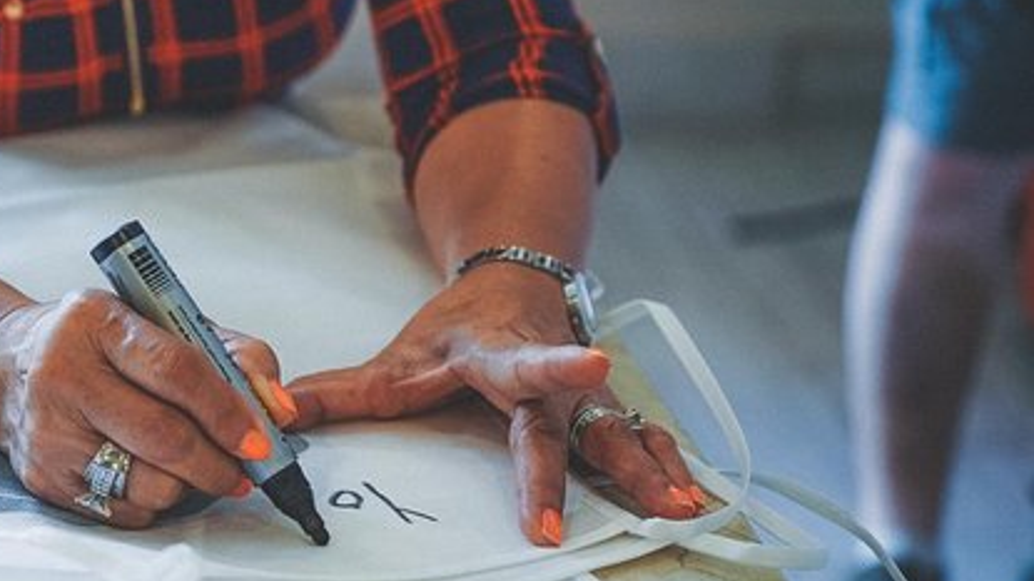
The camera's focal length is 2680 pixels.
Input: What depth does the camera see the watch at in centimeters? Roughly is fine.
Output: 113 centimetres
